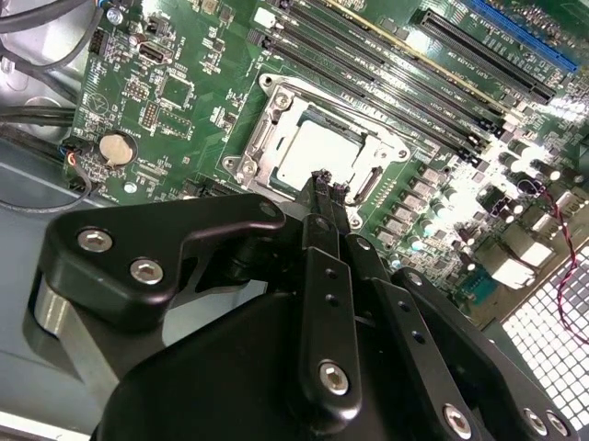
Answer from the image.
| sensor-to-point at x=41, y=349 distance (millimeters) | 79 |
| the point at x=455, y=312 distance to camera (millimeters) | 114 |
| viewer distance to the point at x=27, y=135 (millimeters) | 240 |
| distance from camera to the point at x=155, y=320 (millimeters) | 71 |
